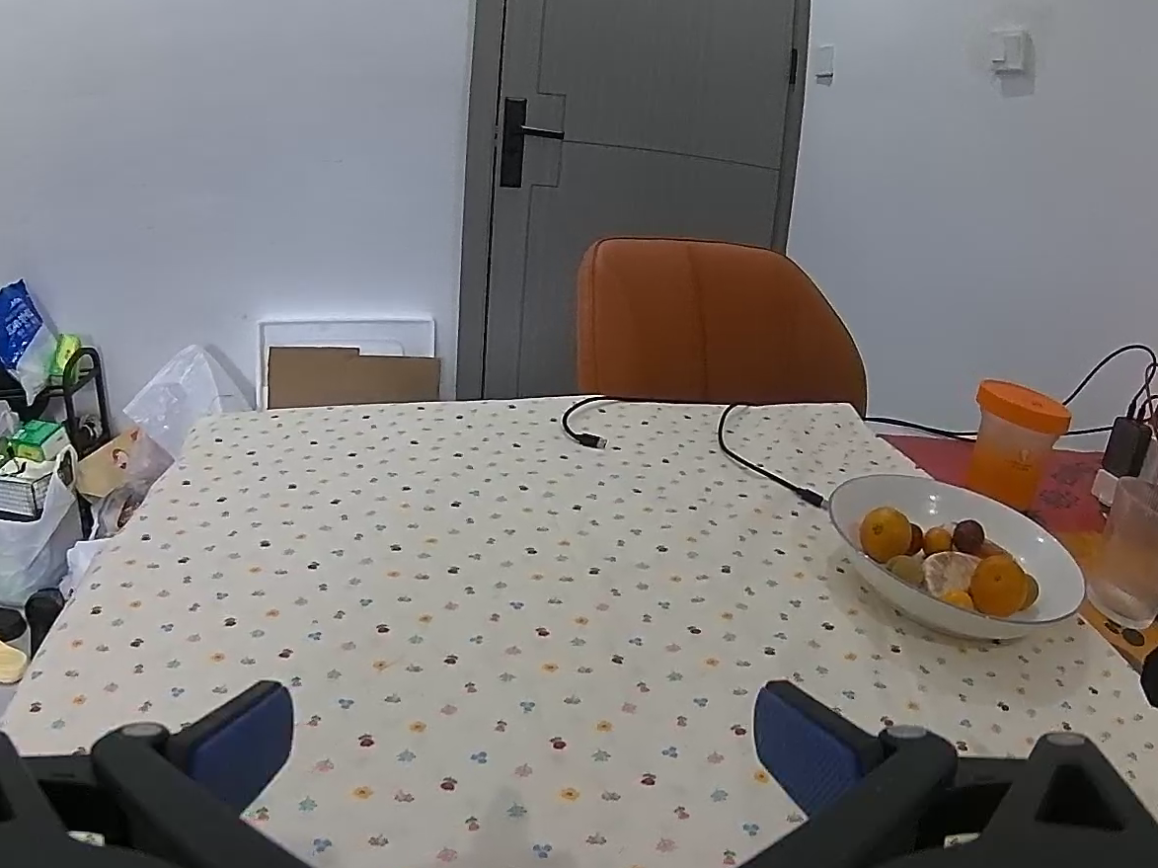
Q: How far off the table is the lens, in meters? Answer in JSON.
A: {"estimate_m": 0.245}
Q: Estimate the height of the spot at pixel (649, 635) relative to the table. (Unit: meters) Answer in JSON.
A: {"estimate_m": 0.000}
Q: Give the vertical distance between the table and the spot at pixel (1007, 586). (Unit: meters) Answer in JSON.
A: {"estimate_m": 0.034}
